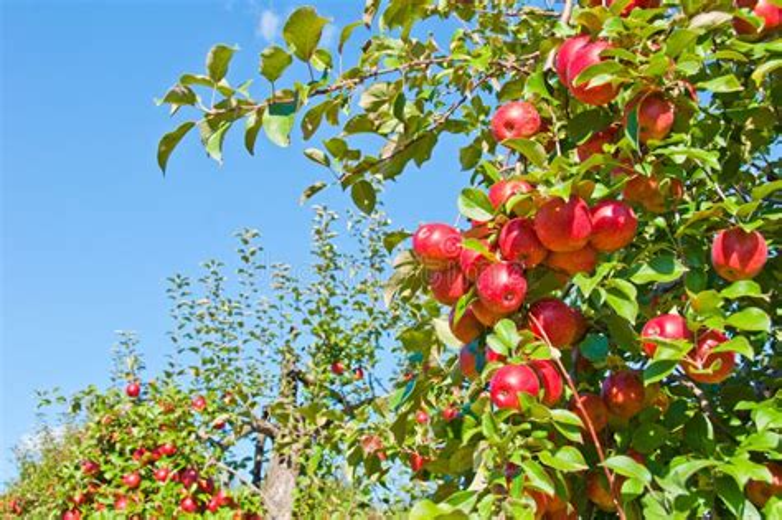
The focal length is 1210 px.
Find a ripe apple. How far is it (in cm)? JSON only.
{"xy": [583, 65], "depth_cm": 159.8}
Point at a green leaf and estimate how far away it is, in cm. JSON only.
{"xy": [657, 269], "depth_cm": 156.2}
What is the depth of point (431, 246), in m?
1.635
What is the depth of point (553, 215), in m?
1.519
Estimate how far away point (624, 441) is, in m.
1.618
